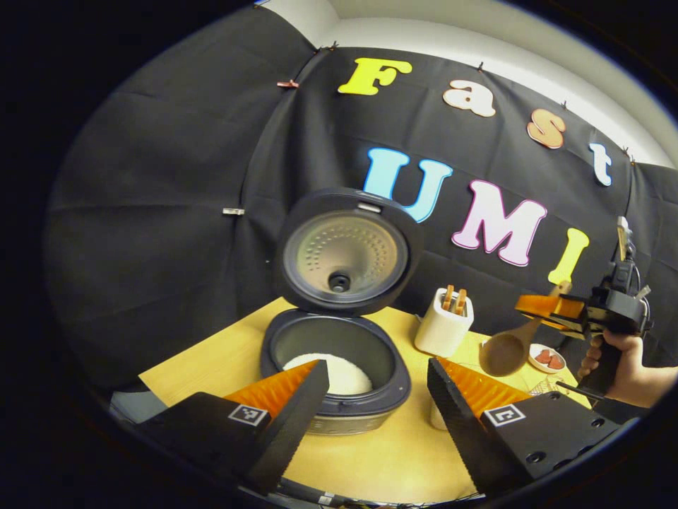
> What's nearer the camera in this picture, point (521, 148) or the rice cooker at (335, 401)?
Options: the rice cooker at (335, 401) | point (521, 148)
the rice cooker at (335, 401)
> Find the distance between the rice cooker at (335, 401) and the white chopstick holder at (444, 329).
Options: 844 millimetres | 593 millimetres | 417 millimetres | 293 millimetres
417 millimetres
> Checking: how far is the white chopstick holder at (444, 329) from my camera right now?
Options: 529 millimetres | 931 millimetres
529 millimetres
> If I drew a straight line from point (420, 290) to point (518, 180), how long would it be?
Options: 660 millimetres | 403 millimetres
660 millimetres
